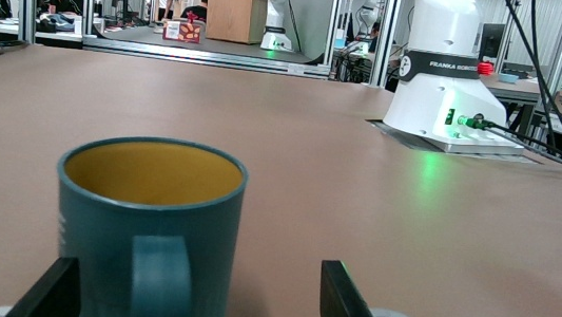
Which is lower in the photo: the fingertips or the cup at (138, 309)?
the cup at (138, 309)
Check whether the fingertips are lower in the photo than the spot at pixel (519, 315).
no
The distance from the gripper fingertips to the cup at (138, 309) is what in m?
0.043 m
